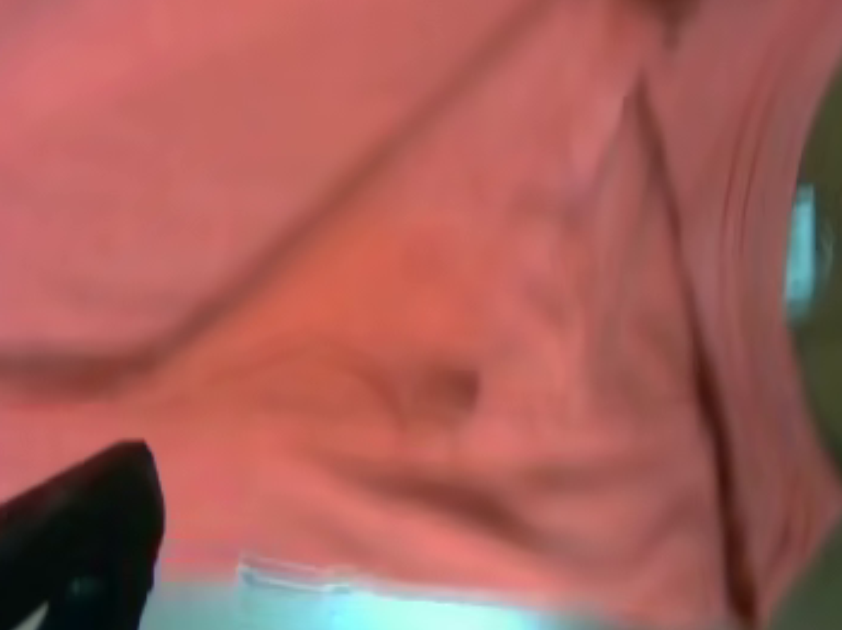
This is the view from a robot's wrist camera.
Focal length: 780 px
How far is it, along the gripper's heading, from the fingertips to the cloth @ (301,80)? 193 mm from the fingertips.
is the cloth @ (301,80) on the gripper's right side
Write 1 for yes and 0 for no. 0
